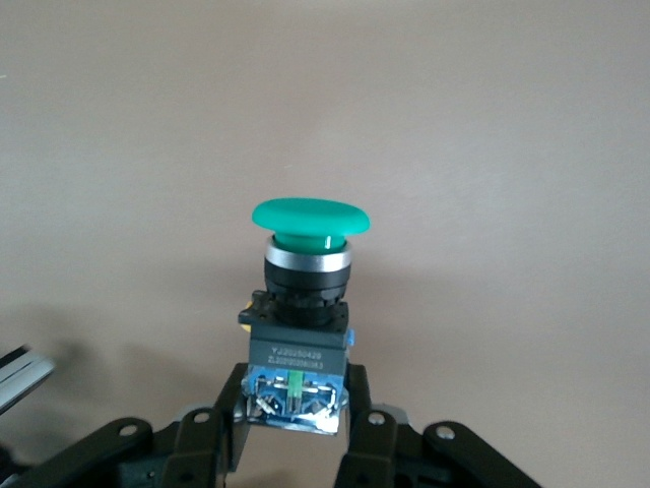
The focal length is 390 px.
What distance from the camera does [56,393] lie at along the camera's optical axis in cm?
41.6

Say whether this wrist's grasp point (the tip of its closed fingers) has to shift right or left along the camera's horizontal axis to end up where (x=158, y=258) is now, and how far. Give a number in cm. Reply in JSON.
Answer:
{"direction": "left", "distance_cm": 15.8}

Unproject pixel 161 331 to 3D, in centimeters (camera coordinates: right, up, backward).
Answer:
(-16.7, -8.7, -39.4)

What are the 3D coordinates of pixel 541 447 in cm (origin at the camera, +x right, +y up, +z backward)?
(18.8, -17.7, -34.1)

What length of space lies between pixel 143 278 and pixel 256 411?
12.11 inches

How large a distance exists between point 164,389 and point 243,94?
303 millimetres

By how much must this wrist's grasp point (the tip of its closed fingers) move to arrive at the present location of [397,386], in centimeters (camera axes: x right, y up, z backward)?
(7.5, -7.0, -19.6)

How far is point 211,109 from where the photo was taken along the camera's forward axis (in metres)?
0.38

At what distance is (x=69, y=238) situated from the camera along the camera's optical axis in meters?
0.41

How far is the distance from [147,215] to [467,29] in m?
0.34

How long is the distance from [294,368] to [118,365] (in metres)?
0.35

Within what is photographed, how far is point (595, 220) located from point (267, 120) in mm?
302

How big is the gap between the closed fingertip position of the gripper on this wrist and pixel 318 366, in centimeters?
4.3

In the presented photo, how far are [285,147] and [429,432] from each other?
304mm

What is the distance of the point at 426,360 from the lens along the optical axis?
35.5 cm

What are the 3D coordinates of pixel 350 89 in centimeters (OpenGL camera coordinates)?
(2.1, 14.2, -35.7)

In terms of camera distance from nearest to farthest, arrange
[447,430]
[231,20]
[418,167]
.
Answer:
[447,430] < [418,167] < [231,20]

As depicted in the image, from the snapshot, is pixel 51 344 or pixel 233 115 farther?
pixel 51 344

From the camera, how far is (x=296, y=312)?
0.12 meters

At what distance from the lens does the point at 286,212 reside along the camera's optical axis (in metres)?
0.12

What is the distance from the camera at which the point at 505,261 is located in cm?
34.1

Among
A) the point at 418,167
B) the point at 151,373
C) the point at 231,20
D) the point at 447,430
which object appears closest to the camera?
the point at 447,430

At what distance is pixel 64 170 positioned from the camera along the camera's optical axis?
406 millimetres

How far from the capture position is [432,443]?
10.5cm

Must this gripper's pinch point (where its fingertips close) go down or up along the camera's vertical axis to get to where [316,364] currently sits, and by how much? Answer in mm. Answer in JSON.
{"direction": "up", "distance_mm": 21}
